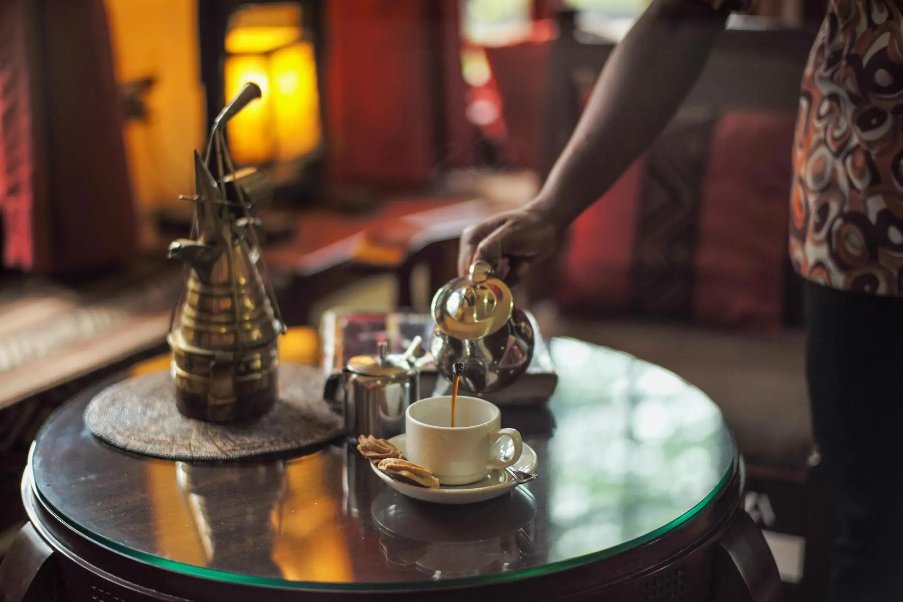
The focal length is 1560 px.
Query: Depth to the white coffee cup at (459, 440), please.
(a) 2.50 metres
(b) 1.36 metres
Result: (b) 1.36 metres
Query: Let me know whether the teapot lid at (473, 304) is farther from the camera than 2.4 metres.
(a) Yes
(b) No
Result: (b) No
Query: Depth to the silver teapot at (480, 331), please.
(a) 2.83 metres
(b) 1.44 metres
Result: (b) 1.44 metres
